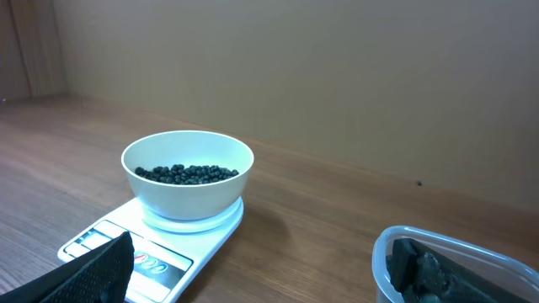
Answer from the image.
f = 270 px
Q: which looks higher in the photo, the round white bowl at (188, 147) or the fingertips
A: the round white bowl at (188, 147)
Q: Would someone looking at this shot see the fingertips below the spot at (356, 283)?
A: no
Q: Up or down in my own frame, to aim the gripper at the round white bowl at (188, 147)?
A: down
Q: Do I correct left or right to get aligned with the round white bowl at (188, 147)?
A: left
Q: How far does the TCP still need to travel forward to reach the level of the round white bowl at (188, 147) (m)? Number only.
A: 0.324
